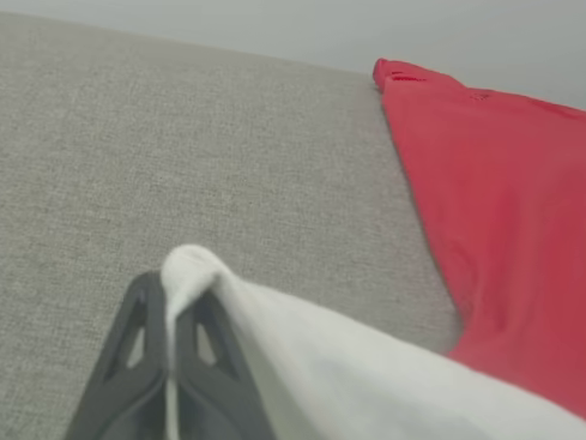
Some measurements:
The distance between the lens and the surface at (400, 169) is 0.32 m.
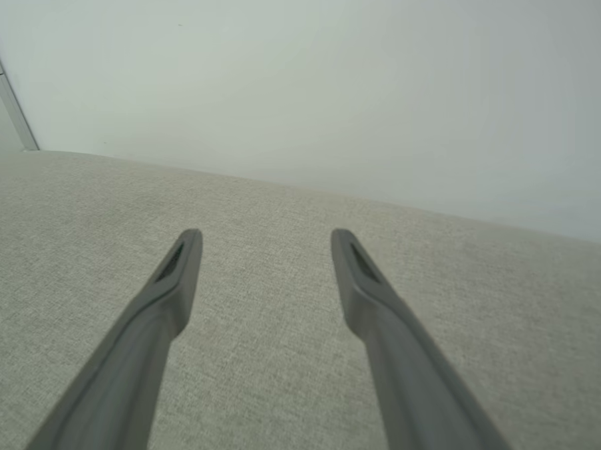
The distance between the lens and the surface at (480, 64) is 0.40 m.
